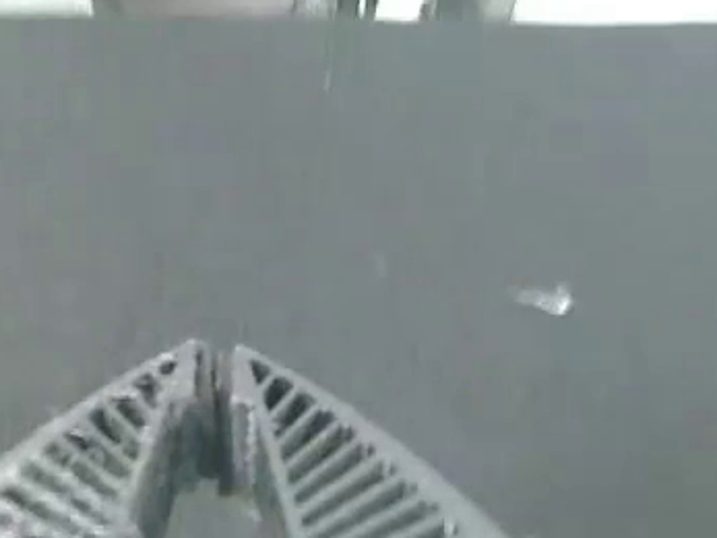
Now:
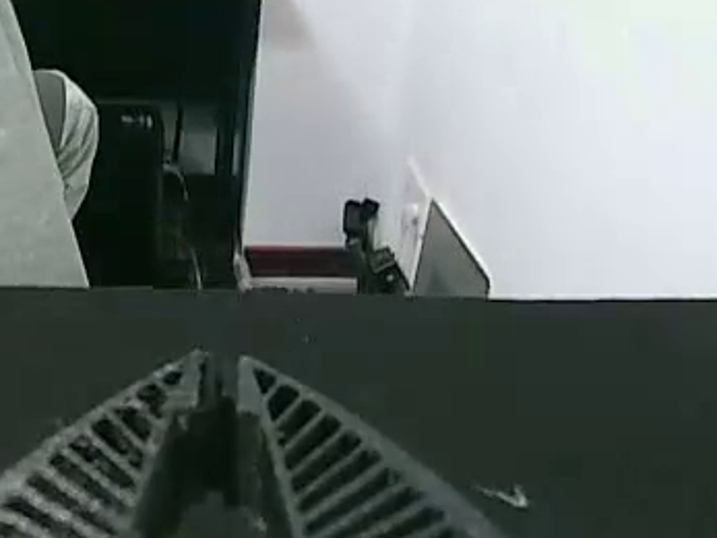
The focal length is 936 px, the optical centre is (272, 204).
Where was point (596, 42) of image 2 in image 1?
out of view
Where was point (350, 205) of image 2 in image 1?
out of view
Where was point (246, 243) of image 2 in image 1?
out of view
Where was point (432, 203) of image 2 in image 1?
out of view
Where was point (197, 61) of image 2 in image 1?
out of view
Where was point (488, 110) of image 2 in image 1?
out of view
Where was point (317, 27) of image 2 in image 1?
out of view
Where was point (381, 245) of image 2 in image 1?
out of view
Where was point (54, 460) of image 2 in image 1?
on the gripper
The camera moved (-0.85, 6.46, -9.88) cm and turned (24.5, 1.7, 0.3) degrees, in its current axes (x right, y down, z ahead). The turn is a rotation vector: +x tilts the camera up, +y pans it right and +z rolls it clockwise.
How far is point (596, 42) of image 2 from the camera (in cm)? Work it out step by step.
Same point in image 1: out of view, so can't triangulate
Depth ≈ 98.4 cm
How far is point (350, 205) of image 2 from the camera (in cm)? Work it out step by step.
Same point in image 1: out of view, so can't triangulate
Depth ≈ 189.7 cm
